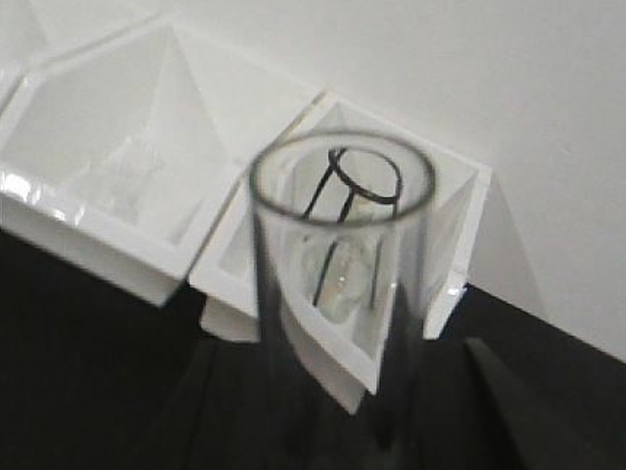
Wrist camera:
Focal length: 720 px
depth of pixel (82, 43) (mm): 539
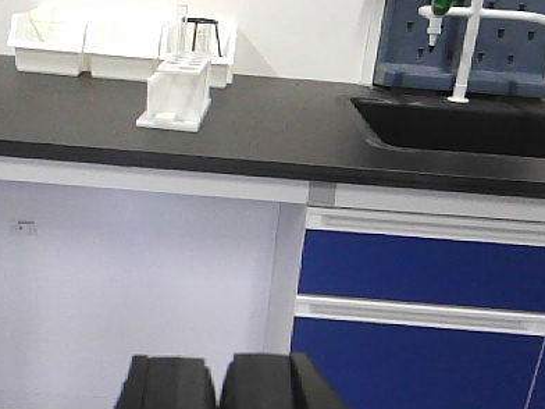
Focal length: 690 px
depth of pixel (49, 2) (mm): 1584
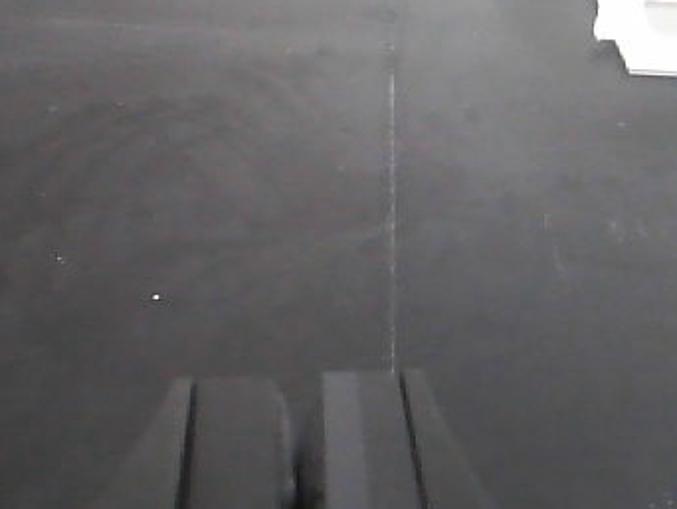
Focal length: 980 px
depth of pixel (56, 218) (mm): 421
